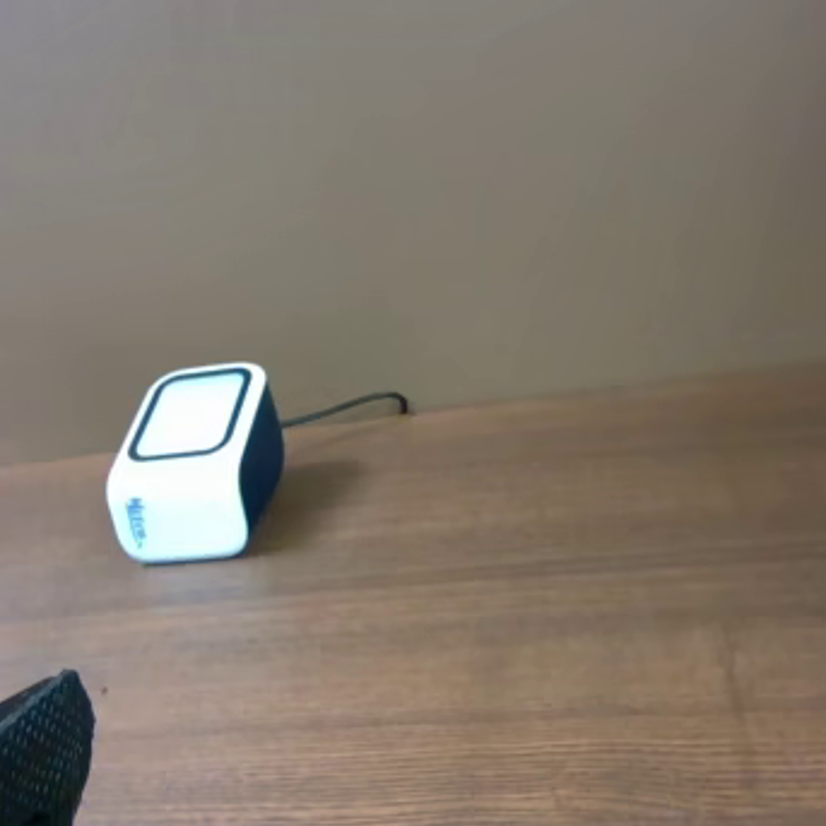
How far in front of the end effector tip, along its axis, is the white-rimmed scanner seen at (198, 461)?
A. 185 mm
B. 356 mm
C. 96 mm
B

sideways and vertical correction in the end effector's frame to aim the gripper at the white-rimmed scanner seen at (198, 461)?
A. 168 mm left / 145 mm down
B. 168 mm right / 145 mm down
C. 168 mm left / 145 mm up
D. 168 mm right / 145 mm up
A

